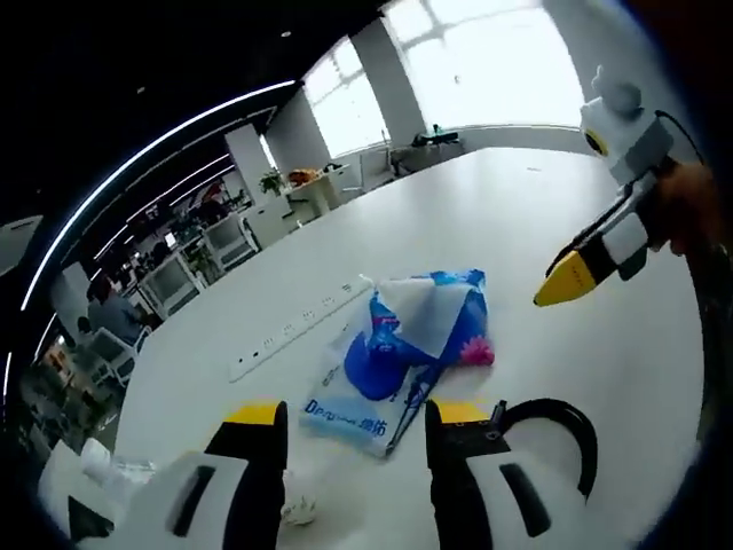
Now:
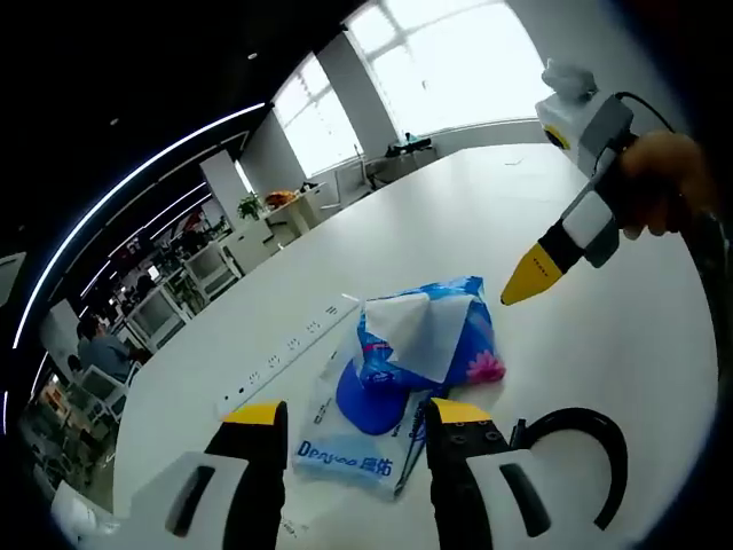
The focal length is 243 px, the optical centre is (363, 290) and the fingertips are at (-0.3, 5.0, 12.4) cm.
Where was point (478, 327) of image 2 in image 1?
[473, 313]
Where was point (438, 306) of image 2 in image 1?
[441, 291]
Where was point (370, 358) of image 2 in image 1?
[378, 330]
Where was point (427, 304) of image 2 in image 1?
[432, 288]
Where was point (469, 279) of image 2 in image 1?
[471, 271]
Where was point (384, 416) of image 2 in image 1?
[384, 384]
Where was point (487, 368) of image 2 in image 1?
[478, 351]
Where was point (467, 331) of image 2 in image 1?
[464, 316]
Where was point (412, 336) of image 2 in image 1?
[416, 315]
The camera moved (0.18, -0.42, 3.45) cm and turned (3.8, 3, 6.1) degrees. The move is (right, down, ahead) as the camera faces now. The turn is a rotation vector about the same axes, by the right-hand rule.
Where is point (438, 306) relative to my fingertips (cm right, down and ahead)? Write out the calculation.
Match in image 1: (441, 291)
Lens distortion: too large to triangulate
Depth: about 19.7 cm
Right of the camera = (x - centre x) * depth / focal length = (438 - 363) * 19.7 / 243 = 6.1 cm
Down from the camera = (y - centre y) * depth / focal length = (306 - 290) * 19.7 / 243 = 1.3 cm
Offset = (right, down, depth) - fingertips = (6.1, 1.3, 19.7) - (-0.3, 5.0, 12.4) = (6.4, -3.7, 7.3) cm
Between the fingers? no
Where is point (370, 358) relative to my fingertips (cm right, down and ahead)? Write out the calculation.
Match in image 1: (378, 330)
Lens distortion: small
Corrected for the turn = (378, 330) rotated by (-3.8, -3, -6.1) degrees = (370, 345)
Parallax in y = 345 - 358 = -13 px
Pixels from centre = 345 - 290 = 55 px
Depth = (focal length * move down - pixels from centre * move ahead) / parallax = (243 * (-0.42) - 55 * 3.45) / (-13) = (-102.06 - 189.75) / (-13) = -291.81 / (-13) = 22.4 cm
Right of the camera = (x - centre x) * depth / focal length = (370 - 363) * 22.4 / 243 = 0.6 cm
Down from the camera = (y - centre y) * depth / focal length = (358 - 290) * 22.4 / 243 = 6.3 cm
Offset = (right, down, depth) - fingertips = (0.6, 6.3, 22.4) - (-0.3, 5.0, 12.4) = (0.9, 1.3, 10.0) cm
Between the fingers? no
